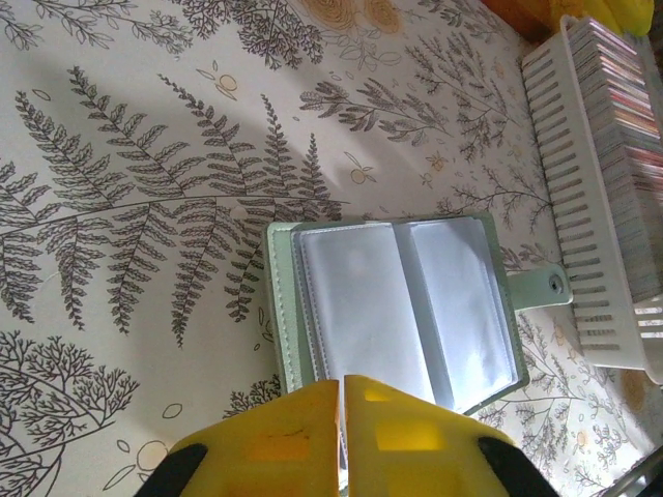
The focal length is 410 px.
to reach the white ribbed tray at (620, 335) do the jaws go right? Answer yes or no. yes
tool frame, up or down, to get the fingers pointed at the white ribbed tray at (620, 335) down
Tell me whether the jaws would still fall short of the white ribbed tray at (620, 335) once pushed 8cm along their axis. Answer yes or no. yes
